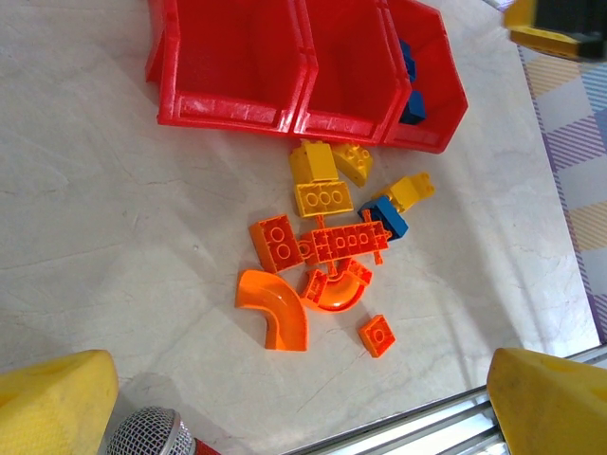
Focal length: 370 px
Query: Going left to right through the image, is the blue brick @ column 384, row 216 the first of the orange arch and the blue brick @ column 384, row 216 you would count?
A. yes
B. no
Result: B.
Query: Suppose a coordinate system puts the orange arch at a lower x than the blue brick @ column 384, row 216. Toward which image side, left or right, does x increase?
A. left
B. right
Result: B.
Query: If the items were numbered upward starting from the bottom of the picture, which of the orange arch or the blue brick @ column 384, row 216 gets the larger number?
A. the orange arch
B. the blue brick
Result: B.
